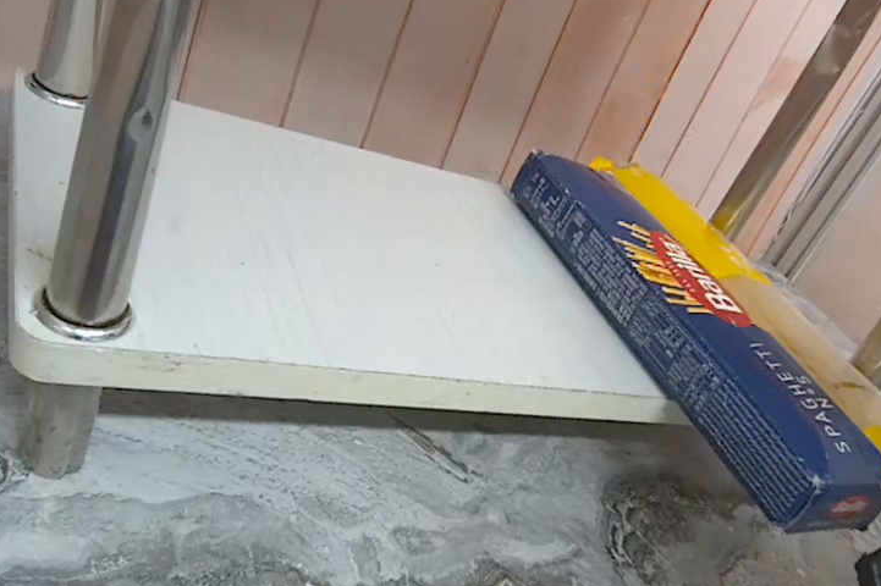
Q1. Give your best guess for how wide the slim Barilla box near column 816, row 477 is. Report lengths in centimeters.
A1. It measures about 5.7 cm.

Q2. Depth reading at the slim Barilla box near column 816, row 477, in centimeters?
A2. Roughly 34.0 cm from the viewpoint.

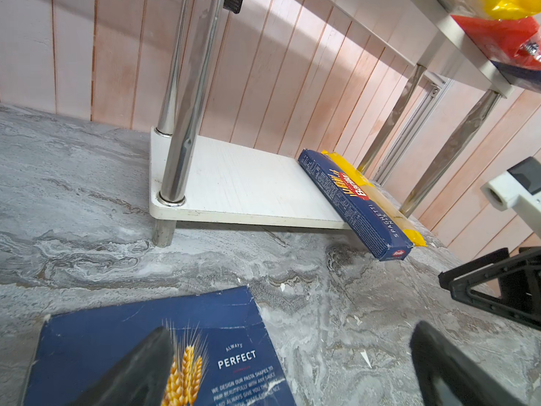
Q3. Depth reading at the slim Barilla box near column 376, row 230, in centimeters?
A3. Roughly 35.8 cm from the viewpoint.

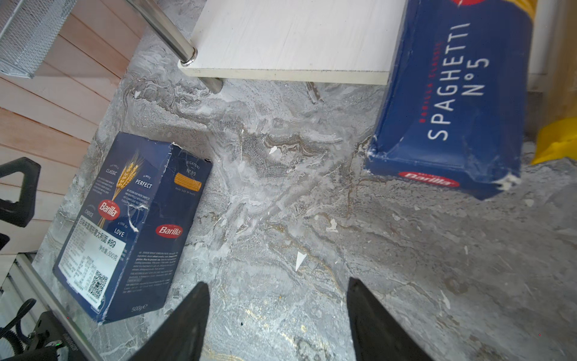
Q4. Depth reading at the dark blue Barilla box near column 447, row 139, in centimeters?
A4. Roughly 10.8 cm from the viewpoint.

